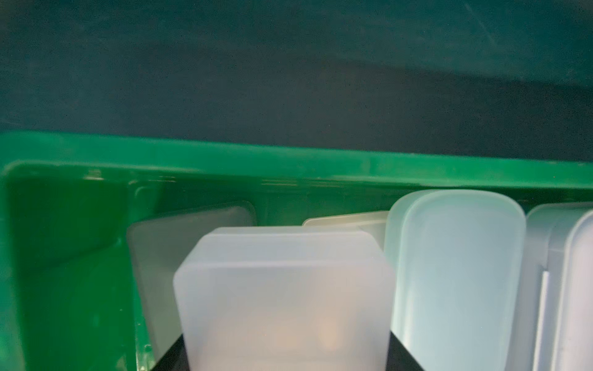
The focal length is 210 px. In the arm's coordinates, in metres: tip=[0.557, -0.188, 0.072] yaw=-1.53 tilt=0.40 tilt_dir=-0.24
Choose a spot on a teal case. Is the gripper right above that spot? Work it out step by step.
Teal case: at (455, 273)
Where the gripper would land: (285, 264)
Gap right in the picture: about 0.091 m
Gap up in the picture: about 0.008 m (as if seen from straight overhead; perspective puts the point's pixel below the landing spot)
Picture right, in the arm's axes = (cos(yaw), sin(yaw)) = (cos(-1.53), sin(-1.53)) = (0.041, -0.999)
Picture up, in the arm's axes = (-sin(yaw), cos(yaw)) = (0.999, 0.041)
Move = gap right * picture right + gap up * picture up = 0.091 * (0.041, -0.999) + 0.008 * (0.999, 0.041) = (0.012, -0.091) m
Target = tip + move = (0.557, -0.188) + (0.012, -0.091) = (0.569, -0.279) m
Distance to move = sqrt(0.012^2 + (-0.091)^2) = 0.092 m
Lined up (within 0.02 m)? 0.092 >= 0.02, so no
